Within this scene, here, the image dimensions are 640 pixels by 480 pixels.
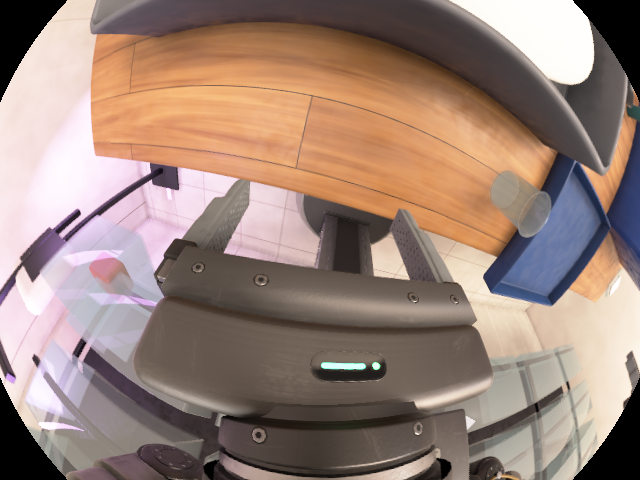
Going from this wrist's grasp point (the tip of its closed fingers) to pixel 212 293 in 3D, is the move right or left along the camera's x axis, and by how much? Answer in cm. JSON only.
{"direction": "left", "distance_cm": 3.4}

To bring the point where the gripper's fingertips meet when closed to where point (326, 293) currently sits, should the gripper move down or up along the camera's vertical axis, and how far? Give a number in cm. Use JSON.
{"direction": "down", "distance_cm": 4.2}

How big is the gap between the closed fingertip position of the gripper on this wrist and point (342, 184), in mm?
225

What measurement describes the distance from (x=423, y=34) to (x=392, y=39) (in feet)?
0.218

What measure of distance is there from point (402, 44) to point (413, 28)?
0.072 metres

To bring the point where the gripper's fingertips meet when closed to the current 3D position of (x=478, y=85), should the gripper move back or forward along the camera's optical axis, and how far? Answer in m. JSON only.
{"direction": "forward", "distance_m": 0.047}

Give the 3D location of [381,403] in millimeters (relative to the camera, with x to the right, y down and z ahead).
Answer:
(14, 38, 37)

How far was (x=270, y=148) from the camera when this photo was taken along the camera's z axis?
334 millimetres

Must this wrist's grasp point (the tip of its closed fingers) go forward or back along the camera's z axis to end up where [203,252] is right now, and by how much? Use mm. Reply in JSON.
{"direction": "back", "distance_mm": 88}

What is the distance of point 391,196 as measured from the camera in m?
0.361

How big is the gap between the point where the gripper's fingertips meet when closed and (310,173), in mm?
224

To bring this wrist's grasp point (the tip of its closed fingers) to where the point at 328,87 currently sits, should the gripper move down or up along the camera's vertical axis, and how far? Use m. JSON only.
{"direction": "up", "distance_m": 0.208}

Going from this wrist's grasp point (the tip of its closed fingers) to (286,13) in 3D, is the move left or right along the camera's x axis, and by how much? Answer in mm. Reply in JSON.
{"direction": "left", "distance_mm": 48}

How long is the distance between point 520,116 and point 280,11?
0.406 metres

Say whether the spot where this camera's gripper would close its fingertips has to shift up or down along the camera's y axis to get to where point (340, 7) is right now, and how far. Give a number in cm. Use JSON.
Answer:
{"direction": "up", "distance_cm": 23.1}

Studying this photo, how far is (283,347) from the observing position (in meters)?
0.045

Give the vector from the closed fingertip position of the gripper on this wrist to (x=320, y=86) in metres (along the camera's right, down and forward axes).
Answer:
(-0.003, -0.211, 0.113)

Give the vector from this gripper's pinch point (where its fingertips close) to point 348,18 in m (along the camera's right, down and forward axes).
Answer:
(0.031, -0.247, 0.002)

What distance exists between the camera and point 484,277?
1.418 ft

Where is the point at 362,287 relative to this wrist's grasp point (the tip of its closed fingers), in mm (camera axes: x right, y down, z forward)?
(10, 41, -85)
